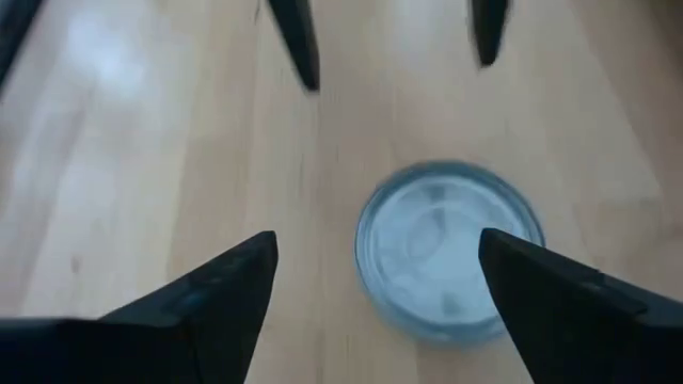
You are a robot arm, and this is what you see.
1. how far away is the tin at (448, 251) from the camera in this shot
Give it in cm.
Depth: 18.3 centimeters.
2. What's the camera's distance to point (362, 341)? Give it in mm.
Roughly 171 millimeters from the viewpoint.
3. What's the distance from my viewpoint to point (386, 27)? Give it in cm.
About 26.2 centimeters.
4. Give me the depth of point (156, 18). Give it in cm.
About 31.2 centimeters.
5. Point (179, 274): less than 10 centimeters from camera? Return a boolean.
False
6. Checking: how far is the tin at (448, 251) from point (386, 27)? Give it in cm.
It's about 17.7 centimeters.
